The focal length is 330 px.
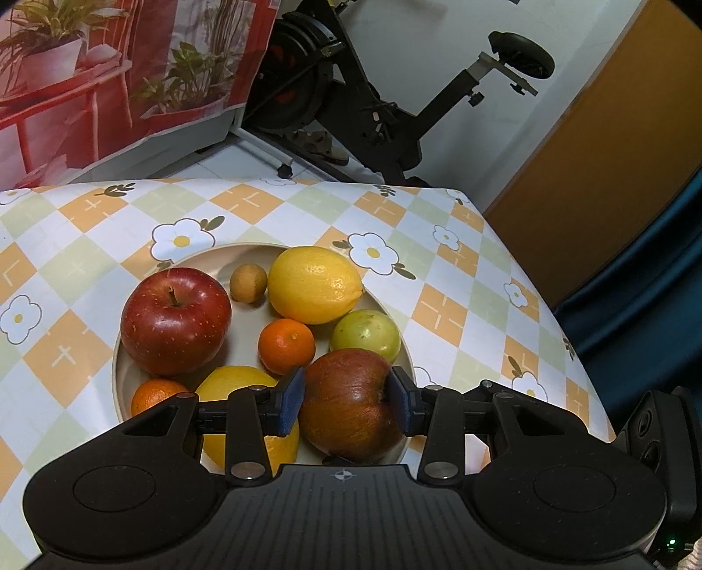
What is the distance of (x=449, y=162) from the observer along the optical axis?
1193mm

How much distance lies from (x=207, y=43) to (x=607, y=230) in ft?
3.724

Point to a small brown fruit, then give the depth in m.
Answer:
[248, 283], 0.218 m

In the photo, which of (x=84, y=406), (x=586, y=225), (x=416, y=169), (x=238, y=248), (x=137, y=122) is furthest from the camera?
(x=416, y=169)

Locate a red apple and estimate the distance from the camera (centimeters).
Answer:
(175, 321), 14.7 centimeters

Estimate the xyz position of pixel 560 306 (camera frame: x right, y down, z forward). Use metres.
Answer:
(0.576, 0.027, 0.722)

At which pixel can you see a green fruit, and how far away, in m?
(365, 334), 0.207 m

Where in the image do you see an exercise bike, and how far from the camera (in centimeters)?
(373, 100), 79.8 centimeters

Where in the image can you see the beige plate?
(193, 262)

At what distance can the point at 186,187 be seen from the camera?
0.284 metres

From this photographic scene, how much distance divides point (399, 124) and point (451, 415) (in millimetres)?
1042

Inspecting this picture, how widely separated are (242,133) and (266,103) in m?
0.149

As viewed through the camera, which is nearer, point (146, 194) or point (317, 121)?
point (146, 194)

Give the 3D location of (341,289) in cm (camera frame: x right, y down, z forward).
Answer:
(-0.1, -0.4, 20.8)

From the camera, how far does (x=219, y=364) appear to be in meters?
0.197

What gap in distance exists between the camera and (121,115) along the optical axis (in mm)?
579

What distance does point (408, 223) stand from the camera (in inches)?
14.83

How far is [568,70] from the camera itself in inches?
28.78

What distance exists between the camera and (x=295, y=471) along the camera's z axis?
6.1 centimetres

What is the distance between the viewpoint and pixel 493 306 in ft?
1.129

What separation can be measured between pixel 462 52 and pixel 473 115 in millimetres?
260

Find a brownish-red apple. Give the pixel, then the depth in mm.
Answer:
(349,406), 141 mm

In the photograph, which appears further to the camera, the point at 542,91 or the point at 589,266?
the point at 542,91
